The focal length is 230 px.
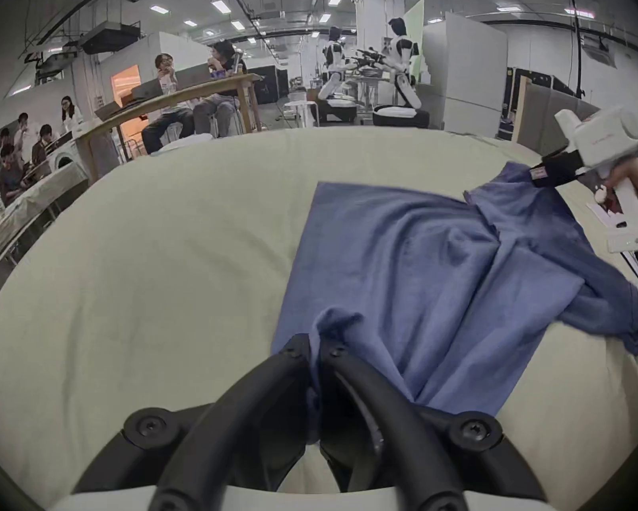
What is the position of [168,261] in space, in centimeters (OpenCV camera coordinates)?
(-18.7, 1.0, 24.1)

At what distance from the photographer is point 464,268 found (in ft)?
0.563

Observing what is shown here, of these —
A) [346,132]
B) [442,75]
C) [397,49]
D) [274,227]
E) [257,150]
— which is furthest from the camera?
[442,75]

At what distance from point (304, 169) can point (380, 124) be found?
2.602 meters

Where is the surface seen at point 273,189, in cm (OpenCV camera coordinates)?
(-7.6, -11.0, 36.3)

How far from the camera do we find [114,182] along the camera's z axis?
0.525 metres

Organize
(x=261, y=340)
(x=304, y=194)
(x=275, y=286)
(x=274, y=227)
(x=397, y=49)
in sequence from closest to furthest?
(x=261, y=340)
(x=275, y=286)
(x=274, y=227)
(x=304, y=194)
(x=397, y=49)

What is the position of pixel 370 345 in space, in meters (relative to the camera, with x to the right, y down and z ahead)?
(0.033, 0.057, 0.136)

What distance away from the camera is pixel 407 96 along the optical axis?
2.181 meters

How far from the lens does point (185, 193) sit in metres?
0.378

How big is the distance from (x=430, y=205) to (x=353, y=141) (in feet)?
1.273

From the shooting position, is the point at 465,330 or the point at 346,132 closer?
the point at 465,330

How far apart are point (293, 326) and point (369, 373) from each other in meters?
0.101

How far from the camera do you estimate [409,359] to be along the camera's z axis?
5.46 inches

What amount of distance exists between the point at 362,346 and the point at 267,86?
8177 millimetres

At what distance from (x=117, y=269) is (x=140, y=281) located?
0.063 meters

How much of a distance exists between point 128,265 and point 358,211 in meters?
0.321

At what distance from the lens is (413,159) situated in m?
0.469

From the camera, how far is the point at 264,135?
688 millimetres

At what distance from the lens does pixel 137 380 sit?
13.3 centimetres

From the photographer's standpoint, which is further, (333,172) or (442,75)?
(442,75)

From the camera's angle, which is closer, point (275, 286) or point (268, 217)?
point (275, 286)

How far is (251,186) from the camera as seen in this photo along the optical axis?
0.377 metres
